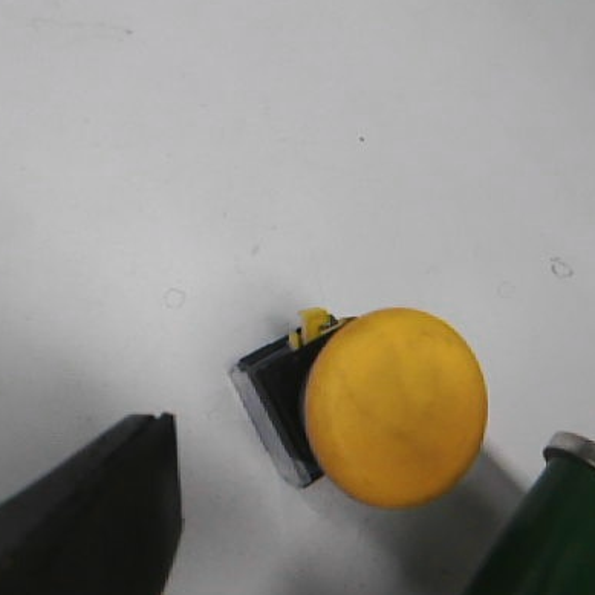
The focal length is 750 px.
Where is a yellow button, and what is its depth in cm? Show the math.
Location: (395, 392)
Edge pixels: (396, 309), (396, 507)
Span in the image = 507 - 309 = 198 px
Actual span ≈ 3.8 cm
Depth = focal length · actual span / span in the image = 750 · 3.8 / 198 = 14.4 cm
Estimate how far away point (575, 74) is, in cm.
26.8
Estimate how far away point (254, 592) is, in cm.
20.3
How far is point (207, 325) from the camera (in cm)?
20.6
